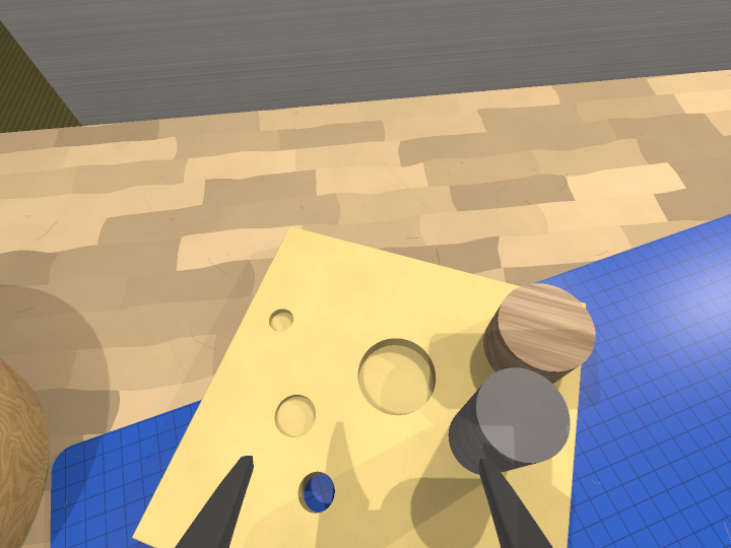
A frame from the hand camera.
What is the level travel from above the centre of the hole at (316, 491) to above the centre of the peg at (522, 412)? approximately 84mm
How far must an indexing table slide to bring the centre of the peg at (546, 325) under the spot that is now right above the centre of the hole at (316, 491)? approximately 131mm
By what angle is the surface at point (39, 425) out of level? approximately 76 degrees
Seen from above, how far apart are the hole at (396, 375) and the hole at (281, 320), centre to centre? approximately 73mm
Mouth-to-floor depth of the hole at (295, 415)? approximately 4mm
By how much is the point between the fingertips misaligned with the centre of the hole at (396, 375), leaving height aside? approximately 52mm
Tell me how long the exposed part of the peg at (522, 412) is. approximately 66mm
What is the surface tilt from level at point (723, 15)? approximately 90 degrees
